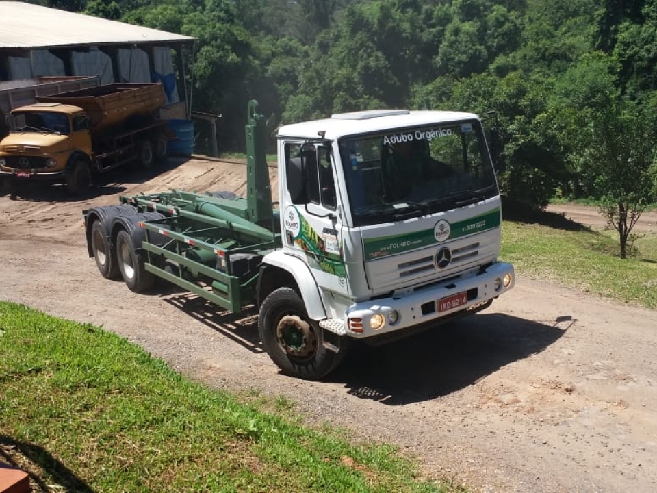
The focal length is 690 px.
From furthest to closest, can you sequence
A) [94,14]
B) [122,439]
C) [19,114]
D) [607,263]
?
1. [94,14]
2. [19,114]
3. [607,263]
4. [122,439]

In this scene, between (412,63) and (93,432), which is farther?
(412,63)

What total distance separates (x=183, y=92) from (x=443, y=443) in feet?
103

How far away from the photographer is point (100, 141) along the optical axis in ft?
68.7

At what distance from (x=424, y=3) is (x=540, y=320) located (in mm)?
70323

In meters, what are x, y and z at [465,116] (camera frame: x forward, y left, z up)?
(7.69, -1.52, 1.44)

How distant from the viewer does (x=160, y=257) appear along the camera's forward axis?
10.4 m

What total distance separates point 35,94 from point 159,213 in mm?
13569

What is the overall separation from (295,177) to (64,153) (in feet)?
44.9

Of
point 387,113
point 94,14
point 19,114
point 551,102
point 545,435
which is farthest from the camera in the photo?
point 94,14

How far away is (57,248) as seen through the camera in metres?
14.3

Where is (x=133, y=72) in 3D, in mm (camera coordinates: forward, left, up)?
(30499, 8515, 7622)

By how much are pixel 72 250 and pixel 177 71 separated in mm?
25784

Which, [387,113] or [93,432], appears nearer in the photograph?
[93,432]

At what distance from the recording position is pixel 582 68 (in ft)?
127

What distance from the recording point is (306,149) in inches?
283

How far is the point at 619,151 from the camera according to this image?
658 inches

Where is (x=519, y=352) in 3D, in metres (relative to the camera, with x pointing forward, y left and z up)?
(8.20, -2.27, -1.27)

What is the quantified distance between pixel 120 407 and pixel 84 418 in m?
0.31

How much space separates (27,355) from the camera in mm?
6060

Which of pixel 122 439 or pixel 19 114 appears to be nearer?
pixel 122 439

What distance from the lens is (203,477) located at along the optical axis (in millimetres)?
4607

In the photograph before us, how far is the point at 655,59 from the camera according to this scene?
36327mm
